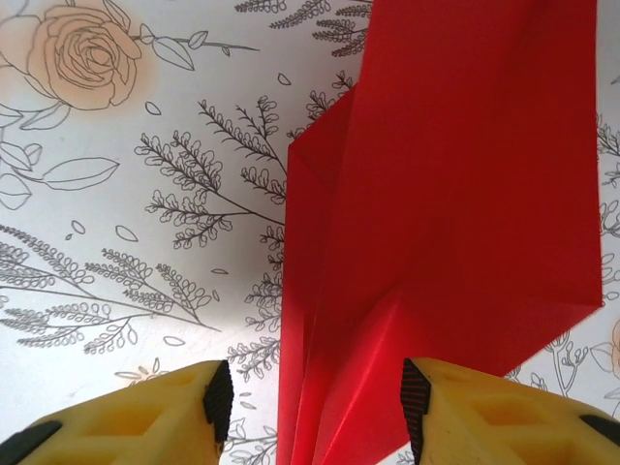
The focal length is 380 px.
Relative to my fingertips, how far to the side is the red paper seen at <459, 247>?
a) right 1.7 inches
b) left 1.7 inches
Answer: a
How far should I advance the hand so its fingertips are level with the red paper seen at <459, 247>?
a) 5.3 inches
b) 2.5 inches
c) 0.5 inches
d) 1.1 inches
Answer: d
